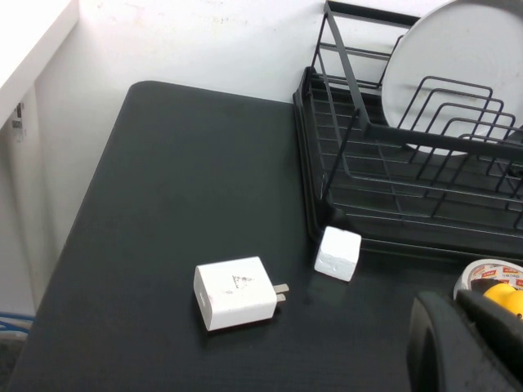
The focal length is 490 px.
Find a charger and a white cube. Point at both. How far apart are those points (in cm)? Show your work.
Charger: pixel (234, 291), depth ≈ 37.9 cm
White cube: pixel (338, 252), depth ≈ 42.4 cm
Difference across the image ≈ 9.1 cm
Depth difference = 42.4 - 37.9 = 4.5 cm
Distance = √(difference across the image² + depth difference²) = √(9.1² + 4.5²) = 10.2 cm
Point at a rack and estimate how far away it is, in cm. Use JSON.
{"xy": [413, 199], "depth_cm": 53.2}
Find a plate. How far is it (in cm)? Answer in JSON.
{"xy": [467, 41], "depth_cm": 56.5}
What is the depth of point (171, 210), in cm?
48.0
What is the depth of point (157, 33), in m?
0.675
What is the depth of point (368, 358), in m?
0.383
